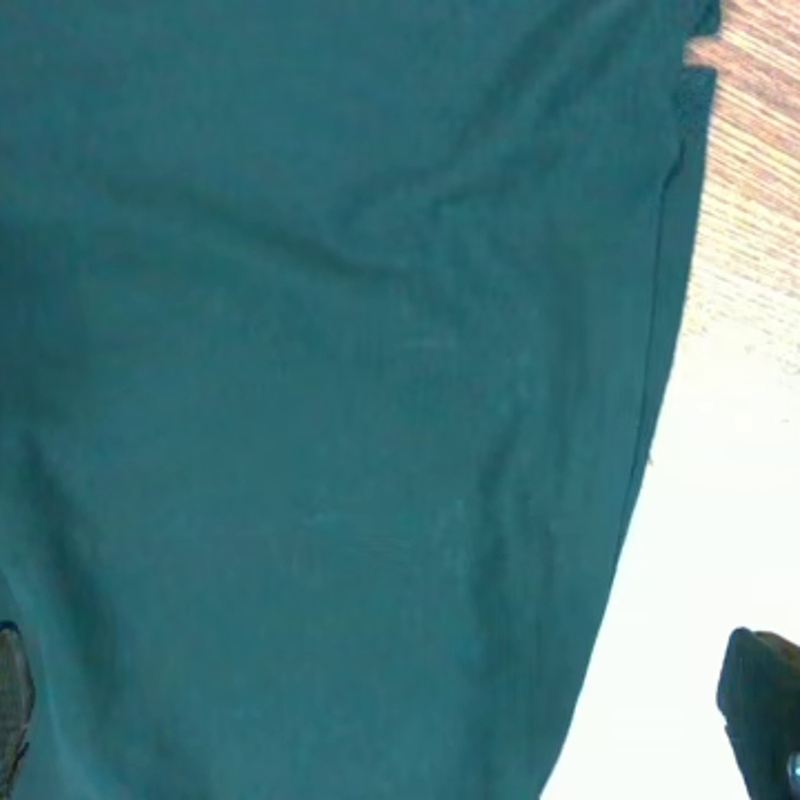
**how far away is the garment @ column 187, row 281 from the camera in this shot**
0.253 meters.

**Move the jaws to point at the garment: how far each way?**
0.072 meters to the left, then 0.004 meters up.

